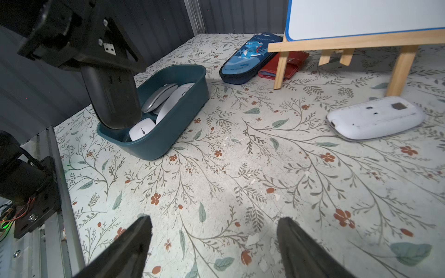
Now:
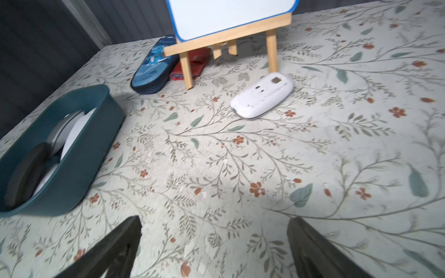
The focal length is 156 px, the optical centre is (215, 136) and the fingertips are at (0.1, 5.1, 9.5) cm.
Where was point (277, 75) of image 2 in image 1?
[401, 101]
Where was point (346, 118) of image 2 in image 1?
out of view
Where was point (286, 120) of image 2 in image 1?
[401, 157]
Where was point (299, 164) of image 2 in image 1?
[412, 214]
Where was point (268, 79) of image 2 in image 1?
[387, 102]
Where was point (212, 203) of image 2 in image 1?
[284, 209]
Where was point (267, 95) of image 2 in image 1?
[382, 120]
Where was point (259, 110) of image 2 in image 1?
[366, 134]
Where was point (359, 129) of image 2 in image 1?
out of view
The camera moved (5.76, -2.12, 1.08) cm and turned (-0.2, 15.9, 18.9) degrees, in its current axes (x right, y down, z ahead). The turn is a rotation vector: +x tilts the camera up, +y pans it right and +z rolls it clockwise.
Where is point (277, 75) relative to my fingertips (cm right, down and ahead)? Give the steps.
In image 1: (401, 101)
Lens distortion: small
Corrected for the turn = (401, 101) rotated by (0.2, -15.9, -18.9) degrees = (306, 68)
Parallax in x = 306 - 277 = 29 px
Pixels from centre = 306 - 215 = 91 px
Depth = (focal length · move right - pixels from centre · move ahead) / parallax = (156 · 5.76 - 91 · 1.08) / 29 = (898.56 - 98.28) / 29 = 800.28 / 29 = 27.6 cm
Right of the camera ≈ 10.9 cm
Down from the camera ≈ -10.0 cm
From the fingertips = (right, down, depth) - fingertips = (10.9, -10.0, 27.6) - (0.1, 5.1, 9.5) = (10.8, -15.1, 18.1) cm
Between the fingers? no
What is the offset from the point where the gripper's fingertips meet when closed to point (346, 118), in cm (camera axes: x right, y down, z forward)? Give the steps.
In image 1: out of view, so can't triangulate
Depth by eye ≈ 22.0 cm
Right of the camera ≈ 18.6 cm
Down from the camera ≈ -2.3 cm
From the fingertips = (right, down, depth) - fingertips = (18.6, -2.3, 22.0) - (0.1, 5.1, 9.5) = (18.5, -7.4, 12.5) cm
Between the fingers? no
